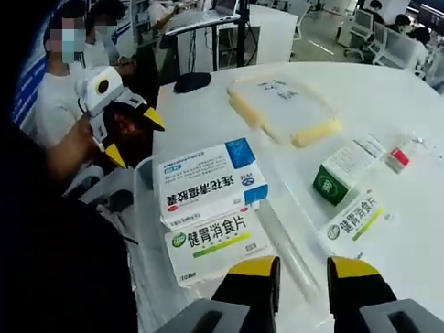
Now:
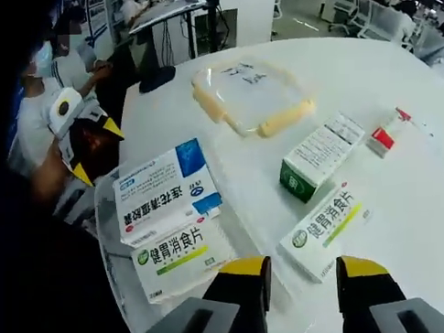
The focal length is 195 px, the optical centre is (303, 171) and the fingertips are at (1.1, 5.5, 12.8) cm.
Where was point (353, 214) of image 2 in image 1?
[377, 216]
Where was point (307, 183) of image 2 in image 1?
[341, 185]
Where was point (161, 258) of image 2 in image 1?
[200, 241]
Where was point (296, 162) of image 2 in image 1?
[332, 167]
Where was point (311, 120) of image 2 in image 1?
[338, 135]
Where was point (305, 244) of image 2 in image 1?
[337, 237]
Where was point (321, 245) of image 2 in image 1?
[351, 239]
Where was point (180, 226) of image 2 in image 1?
[225, 213]
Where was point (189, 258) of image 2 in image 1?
[229, 243]
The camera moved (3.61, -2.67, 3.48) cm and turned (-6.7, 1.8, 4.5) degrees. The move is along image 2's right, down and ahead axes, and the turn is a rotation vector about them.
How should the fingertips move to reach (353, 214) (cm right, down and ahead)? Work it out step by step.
Match in image 1: (377, 216)
Lens distortion: small
Without the rotation = (377, 216) rotated by (6.7, -1.8, -4.5) degrees = (371, 187)
Shift in y = 187 - 214 = -27 px
Pixels from centre = 187 - 171 = 16 px
Depth = (focal length · move down - pixels from centre · move ahead) / shift = (195 · (-2.67) - 16 · 3.48) / (-27) = (-520.65 - 55.68) / (-27) = -576.33 / (-27) = 21.3 cm
Right of the camera ≈ 5.7 cm
Down from the camera ≈ 4.8 cm
Offset = (right, down, depth) - fingertips = (5.7, 4.8, 21.3) - (1.1, 5.5, 12.8) = (4.6, -0.7, 8.5) cm
Between the fingers? no
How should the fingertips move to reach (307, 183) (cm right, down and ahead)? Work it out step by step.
Match in image 1: (341, 185)
Lens distortion: small
Without the rotation = (341, 185) rotated by (6.7, -1.8, -4.5) degrees = (335, 159)
Shift in x = 335 - 307 = 28 px
Pixels from centre = 335 - 303 = 32 px
Depth = (focal length · move right - pixels from centre · move ahead) / shift = (195 · 3.61 - 32 · 3.48) / 28 = (703.95 - 111.36) / 28 = 592.59 / 28 = 21.2 cm
Right of the camera = (x - centre x) · depth / focal length = (307 - 303) · 21.2 / 195 = 0.4 cm
Down from the camera = (y - centre y) · depth / focal length = (183 - 171) · 21.2 / 195 = 1.3 cm
Offset = (right, down, depth) - fingertips = (0.4, 1.3, 21.2) - (1.1, 5.5, 12.8) = (-0.7, -4.2, 8.4) cm
Between the fingers? no
